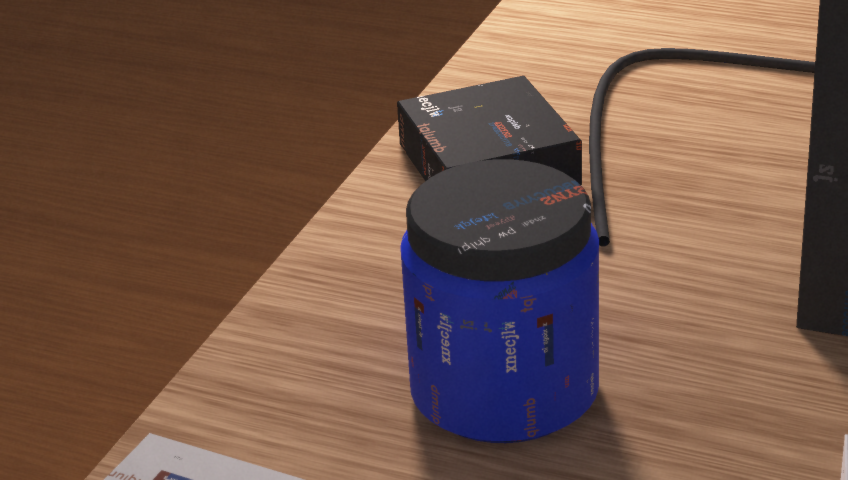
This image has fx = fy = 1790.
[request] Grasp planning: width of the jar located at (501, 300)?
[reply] 8.1 centimetres
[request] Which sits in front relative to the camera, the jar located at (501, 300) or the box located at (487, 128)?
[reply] the jar
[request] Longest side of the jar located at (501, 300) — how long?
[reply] 12.1 centimetres
